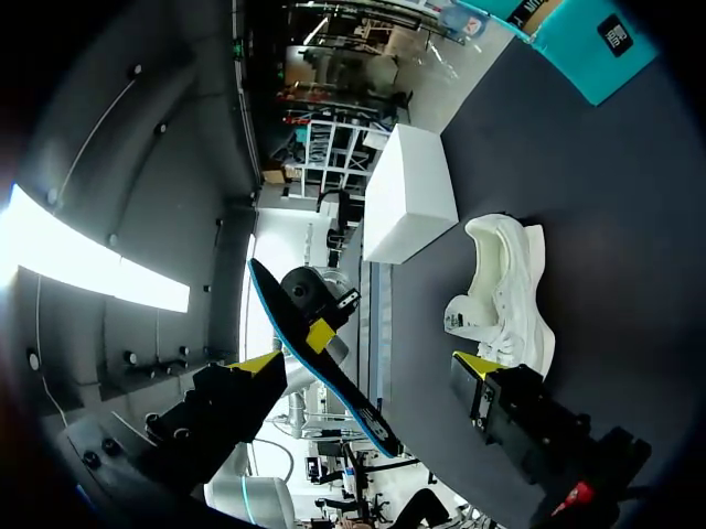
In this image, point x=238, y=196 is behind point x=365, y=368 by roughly three hundred thirty-four centimetres.
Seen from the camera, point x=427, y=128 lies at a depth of two hundred thirty-four centimetres.
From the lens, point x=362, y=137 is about three hundred forty-seven centimetres away.
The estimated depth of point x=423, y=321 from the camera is sixty-six centimetres.
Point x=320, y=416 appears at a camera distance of one hundred eighty centimetres.
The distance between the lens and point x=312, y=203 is four hundred ninety-six centimetres.
